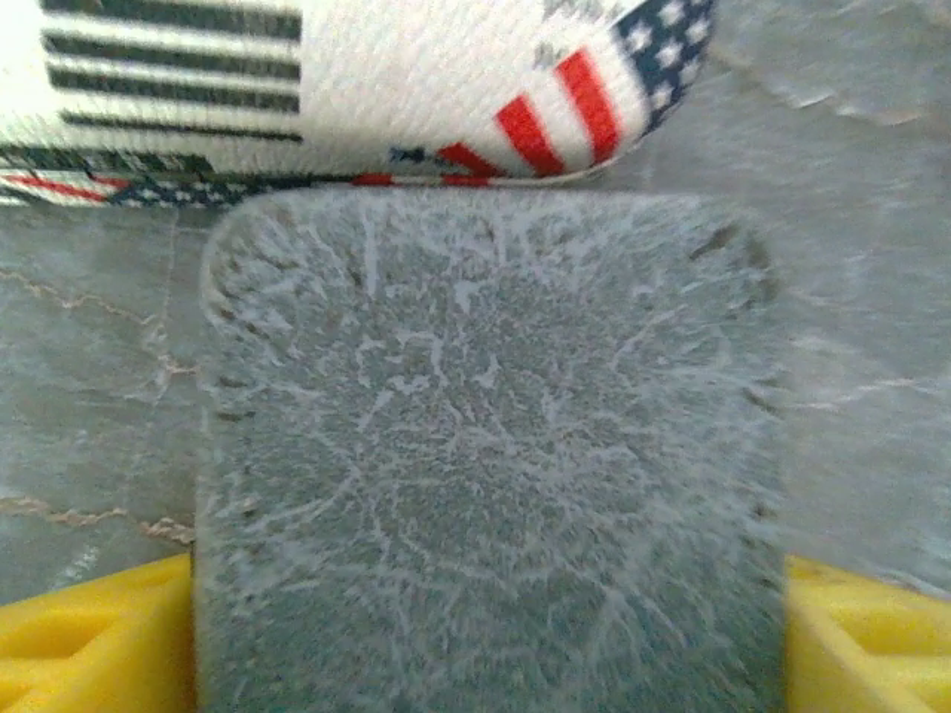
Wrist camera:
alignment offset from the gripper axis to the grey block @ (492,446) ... 2 millimetres to the right; 37 millimetres up
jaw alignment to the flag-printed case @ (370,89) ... 11 millimetres to the left; 71 millimetres up
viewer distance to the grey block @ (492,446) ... 60 millimetres
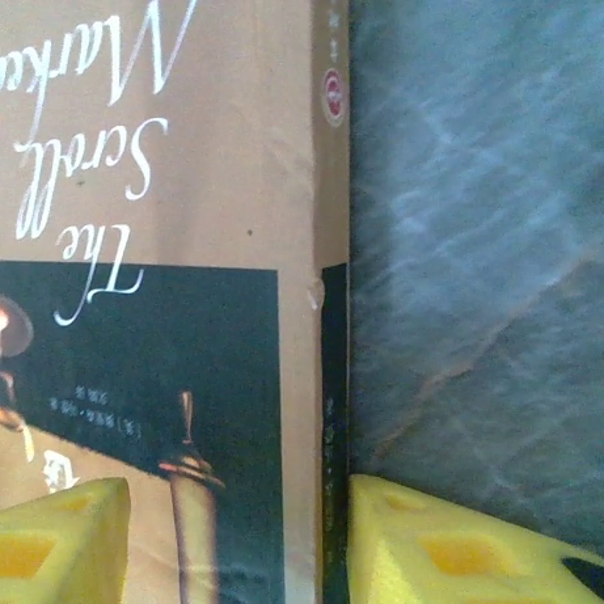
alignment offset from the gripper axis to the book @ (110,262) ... 25 millimetres to the left; 37 millimetres up
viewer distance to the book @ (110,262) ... 101 millimetres
